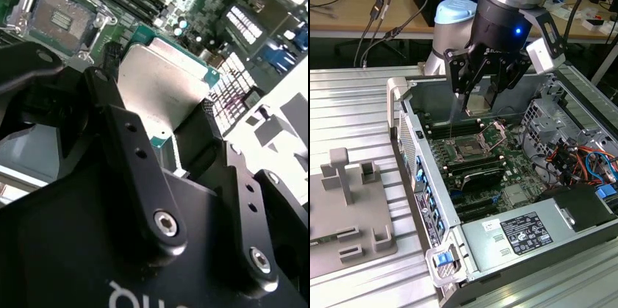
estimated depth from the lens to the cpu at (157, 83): 0.146 metres
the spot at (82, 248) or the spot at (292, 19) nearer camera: the spot at (82, 248)
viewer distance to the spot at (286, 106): 0.385 metres
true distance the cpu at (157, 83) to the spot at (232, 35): 0.170 metres
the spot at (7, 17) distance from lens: 0.296 metres
